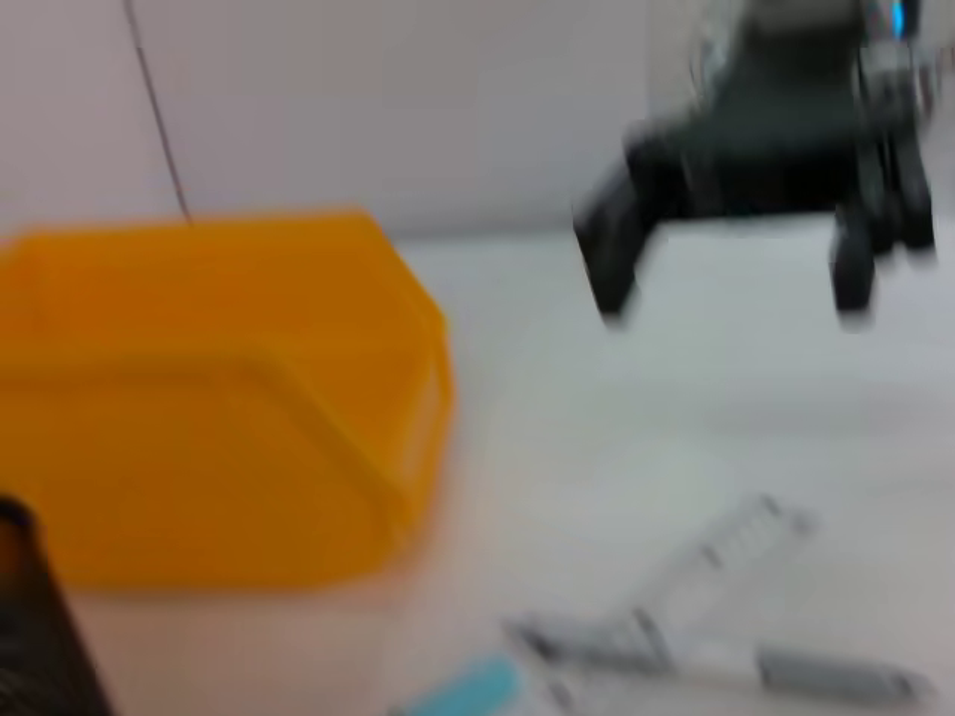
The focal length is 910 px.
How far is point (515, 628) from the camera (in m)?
0.348
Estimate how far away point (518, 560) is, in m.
0.383
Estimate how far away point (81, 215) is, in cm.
64.7
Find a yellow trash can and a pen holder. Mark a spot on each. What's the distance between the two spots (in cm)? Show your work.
Yellow trash can: at (226, 403), depth ≈ 33.5 cm
Pen holder: at (194, 478), depth ≈ 35.8 cm
Offset across the image ≈ 3.5 cm
Depth offset = 35.8 − 33.5 = 2.3 cm
Straight-line distance = √(offset across the image² + depth offset²) = √(3.5² + 2.3²) = 4.2 cm
